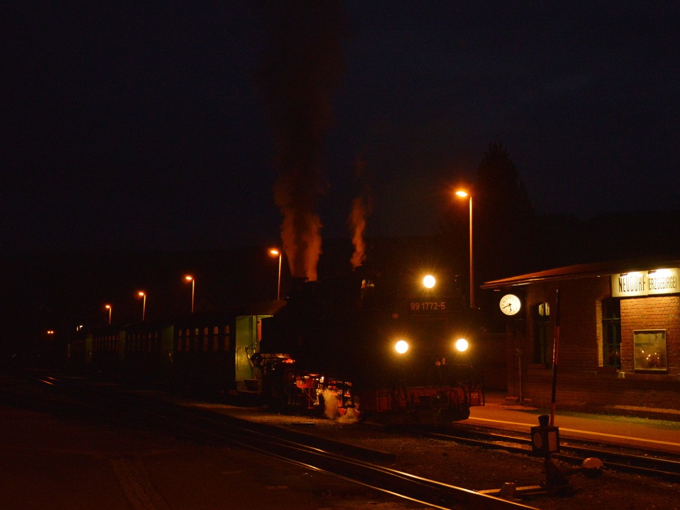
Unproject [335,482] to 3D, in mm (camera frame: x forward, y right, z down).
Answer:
(9742, -58, 3043)

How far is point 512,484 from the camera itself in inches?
357

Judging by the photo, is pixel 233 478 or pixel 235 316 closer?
pixel 233 478

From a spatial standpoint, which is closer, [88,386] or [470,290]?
[470,290]

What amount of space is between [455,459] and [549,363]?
1021 centimetres

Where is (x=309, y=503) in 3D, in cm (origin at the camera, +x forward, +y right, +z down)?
(835, -35, 286)

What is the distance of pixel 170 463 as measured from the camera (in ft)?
36.1

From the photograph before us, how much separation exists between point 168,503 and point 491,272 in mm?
35642

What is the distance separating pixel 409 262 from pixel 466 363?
113 ft

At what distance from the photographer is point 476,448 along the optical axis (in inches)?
493

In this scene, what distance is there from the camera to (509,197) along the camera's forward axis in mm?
44069

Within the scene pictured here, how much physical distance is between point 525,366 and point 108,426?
12.1 m

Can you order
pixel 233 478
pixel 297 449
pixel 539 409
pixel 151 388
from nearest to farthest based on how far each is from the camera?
1. pixel 233 478
2. pixel 297 449
3. pixel 539 409
4. pixel 151 388

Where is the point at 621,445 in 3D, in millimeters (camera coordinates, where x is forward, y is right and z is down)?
(12395, 4775, 3225)

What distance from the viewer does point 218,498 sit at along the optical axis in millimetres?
8541

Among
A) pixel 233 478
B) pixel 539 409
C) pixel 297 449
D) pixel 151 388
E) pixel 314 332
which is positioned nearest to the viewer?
pixel 233 478

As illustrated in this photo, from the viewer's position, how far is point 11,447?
12.2 m

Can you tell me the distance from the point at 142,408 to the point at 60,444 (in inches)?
330

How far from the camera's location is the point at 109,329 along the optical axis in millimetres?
41022

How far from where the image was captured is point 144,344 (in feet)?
110

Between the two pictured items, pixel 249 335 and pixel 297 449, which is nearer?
pixel 297 449

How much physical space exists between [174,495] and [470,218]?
14280 mm

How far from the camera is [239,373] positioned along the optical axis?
22735 millimetres
